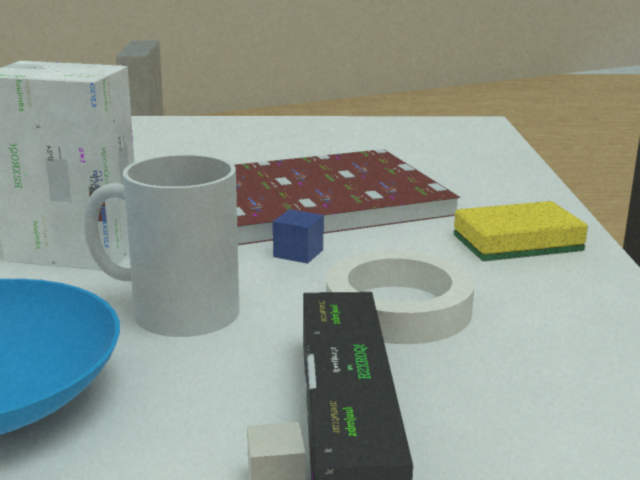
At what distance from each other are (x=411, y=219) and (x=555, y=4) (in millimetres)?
4544

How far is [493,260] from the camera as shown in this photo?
732mm

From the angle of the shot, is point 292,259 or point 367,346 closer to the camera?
point 367,346

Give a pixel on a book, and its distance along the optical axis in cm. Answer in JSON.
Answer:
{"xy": [337, 193], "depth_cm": 83.1}

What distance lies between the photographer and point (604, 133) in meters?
3.954

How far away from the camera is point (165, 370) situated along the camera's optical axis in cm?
56.4

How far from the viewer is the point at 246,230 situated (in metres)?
0.757

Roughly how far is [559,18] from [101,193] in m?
4.831

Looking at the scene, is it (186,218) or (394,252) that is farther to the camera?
(394,252)

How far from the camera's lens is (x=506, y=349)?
0.593 m

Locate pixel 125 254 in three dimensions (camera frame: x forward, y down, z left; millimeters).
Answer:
(731, 12, 162)

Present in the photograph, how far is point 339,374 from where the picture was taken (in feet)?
1.590

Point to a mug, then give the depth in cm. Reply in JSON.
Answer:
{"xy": [176, 242], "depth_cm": 57.9}

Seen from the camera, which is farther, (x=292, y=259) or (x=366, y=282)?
(x=292, y=259)

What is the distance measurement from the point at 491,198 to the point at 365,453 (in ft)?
1.652

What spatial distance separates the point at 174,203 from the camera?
56.8 centimetres

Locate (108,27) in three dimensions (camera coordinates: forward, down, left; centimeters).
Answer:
(387.1, -93.7, 93.2)

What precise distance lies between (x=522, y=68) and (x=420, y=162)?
14.006ft

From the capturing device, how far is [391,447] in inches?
16.63
